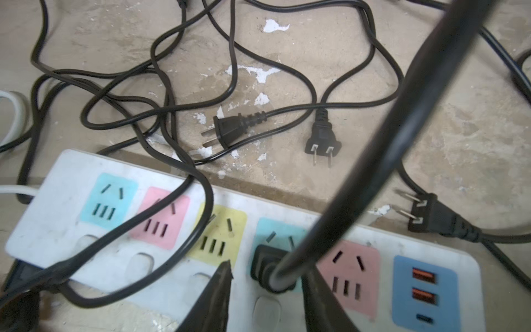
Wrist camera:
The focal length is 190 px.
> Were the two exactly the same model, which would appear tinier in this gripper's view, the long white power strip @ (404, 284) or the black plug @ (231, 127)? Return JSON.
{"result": "the black plug"}
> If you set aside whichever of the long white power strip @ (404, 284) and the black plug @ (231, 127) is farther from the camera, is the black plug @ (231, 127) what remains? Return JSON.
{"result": "no"}
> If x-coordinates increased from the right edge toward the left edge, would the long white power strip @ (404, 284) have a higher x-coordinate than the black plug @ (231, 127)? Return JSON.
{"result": "no"}
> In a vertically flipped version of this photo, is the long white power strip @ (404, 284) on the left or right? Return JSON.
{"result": "right"}
